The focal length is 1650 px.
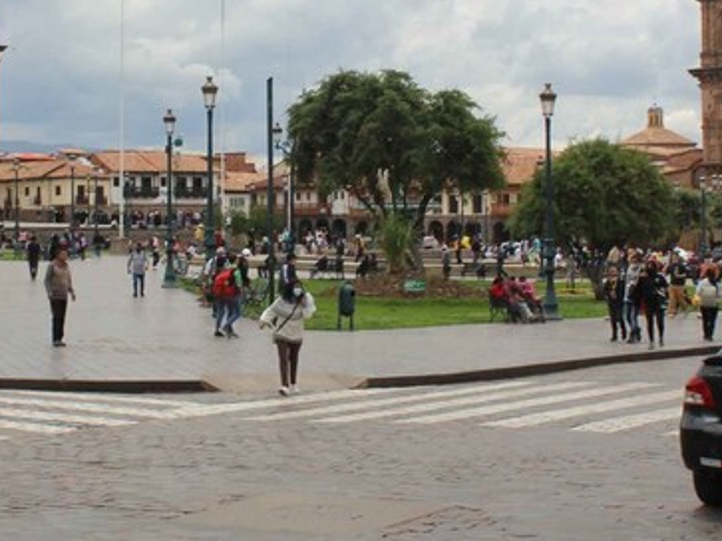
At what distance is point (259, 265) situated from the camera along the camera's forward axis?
61.2 meters

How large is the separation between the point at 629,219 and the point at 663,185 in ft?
9.49

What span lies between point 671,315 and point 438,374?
63.2 feet

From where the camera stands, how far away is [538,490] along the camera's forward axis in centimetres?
1191

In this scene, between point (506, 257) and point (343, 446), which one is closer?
point (343, 446)

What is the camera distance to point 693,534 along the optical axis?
10.3 m

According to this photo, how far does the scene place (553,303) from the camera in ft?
117

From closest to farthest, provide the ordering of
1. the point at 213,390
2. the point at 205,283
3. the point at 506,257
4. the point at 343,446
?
the point at 343,446
the point at 213,390
the point at 205,283
the point at 506,257

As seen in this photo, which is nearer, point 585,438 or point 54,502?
point 54,502

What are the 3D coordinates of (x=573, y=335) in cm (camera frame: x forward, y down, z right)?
(3034, 116, 386)

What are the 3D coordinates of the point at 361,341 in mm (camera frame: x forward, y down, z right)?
(27348, 1158, -5)

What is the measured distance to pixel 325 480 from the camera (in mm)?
12296

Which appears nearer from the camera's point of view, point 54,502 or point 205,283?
point 54,502

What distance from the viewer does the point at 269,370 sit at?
70.8ft

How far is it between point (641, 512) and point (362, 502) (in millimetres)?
1842

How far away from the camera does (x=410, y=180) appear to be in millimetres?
52372

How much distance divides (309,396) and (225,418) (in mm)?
2608

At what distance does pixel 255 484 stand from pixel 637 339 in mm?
17916

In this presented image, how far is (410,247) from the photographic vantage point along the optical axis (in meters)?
47.0

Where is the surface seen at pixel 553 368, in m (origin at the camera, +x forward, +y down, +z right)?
(23.57, 1.38, 2.72)

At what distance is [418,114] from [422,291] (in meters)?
10.1

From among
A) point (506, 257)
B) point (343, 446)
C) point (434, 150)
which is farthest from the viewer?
point (506, 257)

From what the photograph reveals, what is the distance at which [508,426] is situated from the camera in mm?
15978
